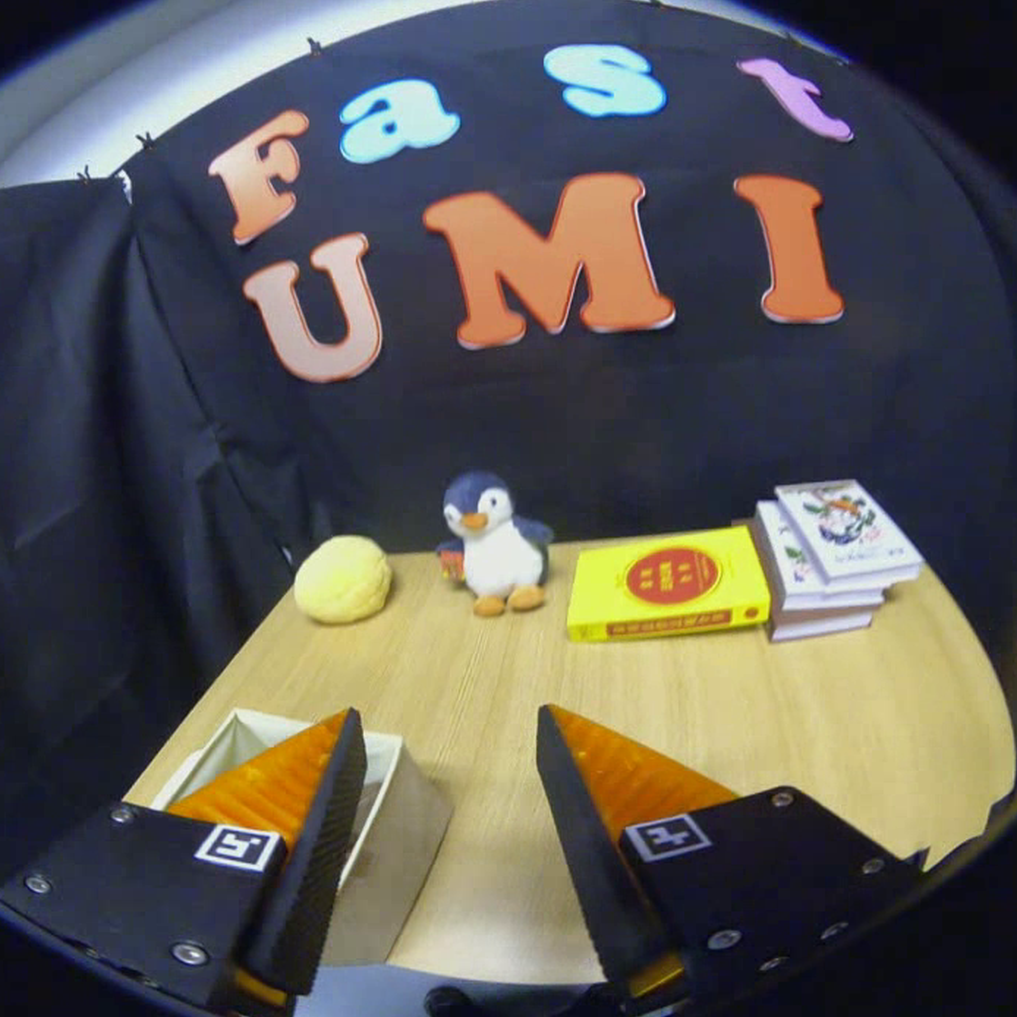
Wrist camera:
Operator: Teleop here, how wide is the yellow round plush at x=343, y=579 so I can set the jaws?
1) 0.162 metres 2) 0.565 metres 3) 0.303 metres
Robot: 1) 0.162 metres
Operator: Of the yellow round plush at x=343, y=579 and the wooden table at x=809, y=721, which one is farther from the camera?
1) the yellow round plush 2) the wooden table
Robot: 1) the yellow round plush
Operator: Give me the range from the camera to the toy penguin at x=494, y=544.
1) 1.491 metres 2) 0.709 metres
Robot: 2) 0.709 metres
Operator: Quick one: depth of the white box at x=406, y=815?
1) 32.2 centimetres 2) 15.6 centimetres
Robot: 1) 32.2 centimetres
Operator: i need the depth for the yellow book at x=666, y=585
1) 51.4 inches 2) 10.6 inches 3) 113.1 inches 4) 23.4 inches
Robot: 4) 23.4 inches
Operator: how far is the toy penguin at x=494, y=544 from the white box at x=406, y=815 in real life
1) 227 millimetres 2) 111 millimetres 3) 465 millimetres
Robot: 3) 465 millimetres
